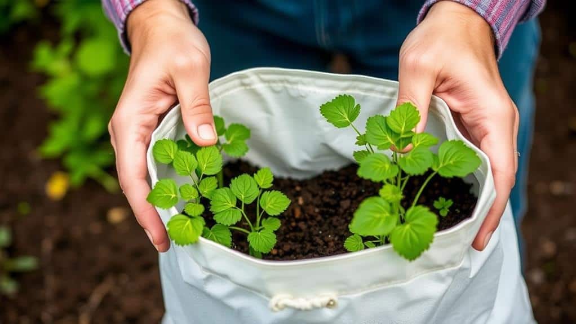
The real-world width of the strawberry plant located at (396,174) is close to 12.8 cm.
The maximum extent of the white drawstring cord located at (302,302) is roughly 5.9 cm.
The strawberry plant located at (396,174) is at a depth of 82.1 cm.
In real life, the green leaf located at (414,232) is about 4.4 cm long.
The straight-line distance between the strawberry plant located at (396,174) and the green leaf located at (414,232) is 8.6 cm.
